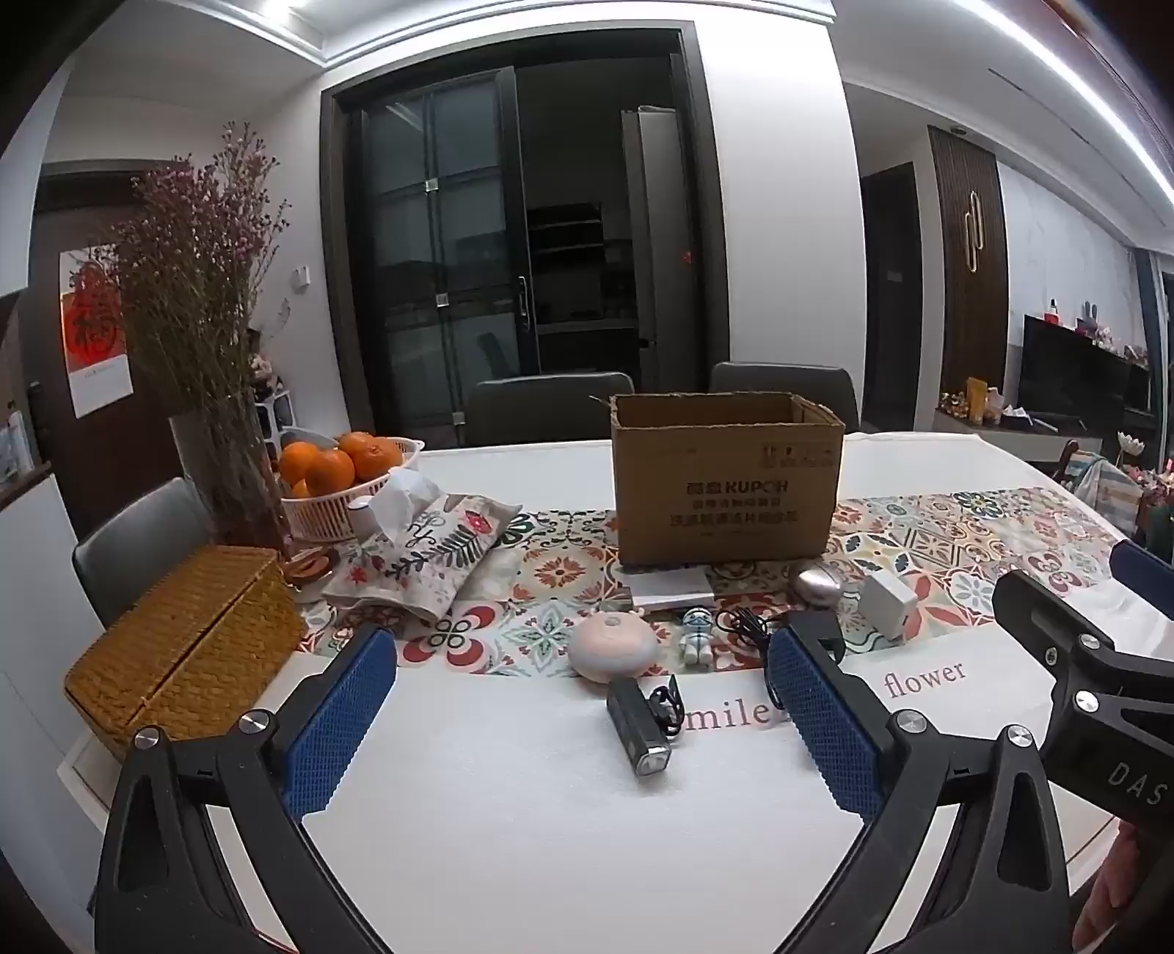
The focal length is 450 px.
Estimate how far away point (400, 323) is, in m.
1.657
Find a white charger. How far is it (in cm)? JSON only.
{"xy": [886, 604], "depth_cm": 31.9}
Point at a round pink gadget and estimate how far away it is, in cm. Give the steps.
Pixel: (609, 643)
Edge pixels: (568, 654), (656, 636)
Span in pixels = sqrt((656 - 568)^2 + (654 - 636)^2) = 90 px
True span: about 6.9 cm
Distance = focal length * true span / span in pixels = 450 * 6.9 / 90 = 34.5 cm
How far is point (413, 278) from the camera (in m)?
1.575
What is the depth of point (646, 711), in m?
0.270
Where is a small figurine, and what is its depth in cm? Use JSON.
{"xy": [698, 621], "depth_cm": 34.7}
